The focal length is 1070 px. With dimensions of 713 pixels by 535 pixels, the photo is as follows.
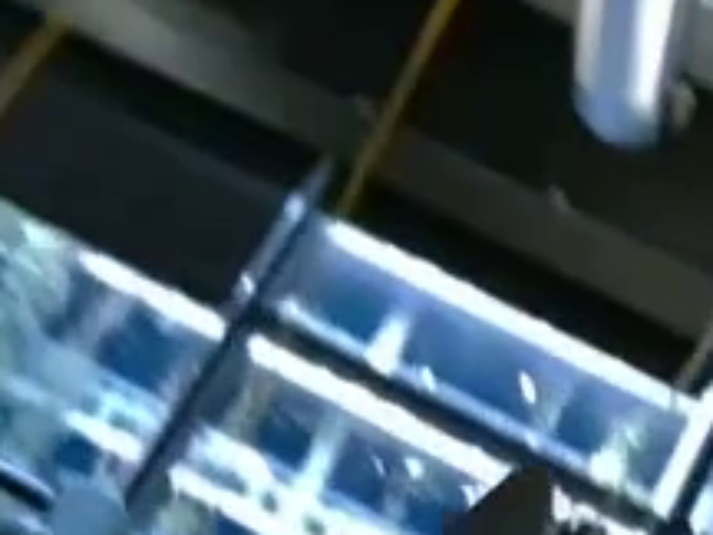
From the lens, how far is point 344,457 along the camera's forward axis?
2.67m

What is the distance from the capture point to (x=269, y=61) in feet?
9.40

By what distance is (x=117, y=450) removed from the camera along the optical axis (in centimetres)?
275.6

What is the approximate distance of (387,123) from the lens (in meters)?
2.75

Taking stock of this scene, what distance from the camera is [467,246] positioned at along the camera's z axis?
8.944 feet

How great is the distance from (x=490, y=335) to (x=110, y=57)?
1.24 metres

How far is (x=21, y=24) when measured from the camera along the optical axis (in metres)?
3.05

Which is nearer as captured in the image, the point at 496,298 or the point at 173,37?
the point at 496,298

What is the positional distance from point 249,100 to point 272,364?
672mm

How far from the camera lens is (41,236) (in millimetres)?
2914

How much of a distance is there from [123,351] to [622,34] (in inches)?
57.52

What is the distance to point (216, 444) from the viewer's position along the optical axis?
272.7 cm

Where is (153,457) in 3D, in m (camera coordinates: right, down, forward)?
(-0.477, 0.465, 2.732)

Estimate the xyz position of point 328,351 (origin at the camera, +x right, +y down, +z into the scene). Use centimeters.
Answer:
(-5.9, 21.2, 272.7)

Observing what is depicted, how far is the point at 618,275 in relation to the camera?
8.458 ft

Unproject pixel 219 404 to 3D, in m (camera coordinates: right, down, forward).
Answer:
(-0.324, 0.342, 2.752)

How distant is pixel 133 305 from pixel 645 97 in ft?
4.49

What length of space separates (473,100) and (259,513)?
45.50 inches

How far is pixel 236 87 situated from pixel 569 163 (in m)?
0.87
